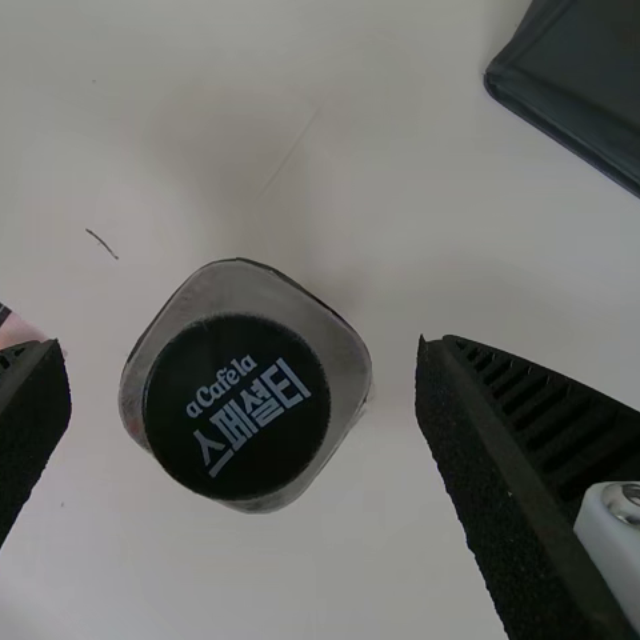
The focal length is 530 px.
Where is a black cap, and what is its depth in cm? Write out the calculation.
Position in the image: (235, 403)
Endpoints: (143, 407), (328, 407)
Span in pixels = 328 - 143 = 185 px
Real span ≈ 3.8 cm
Depth = focal length × real span / span in pixels = 530 × 3.8 / 185 = 10.9 cm
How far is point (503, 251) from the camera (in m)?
0.28
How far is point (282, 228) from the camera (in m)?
0.27
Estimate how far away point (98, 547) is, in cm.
26.5
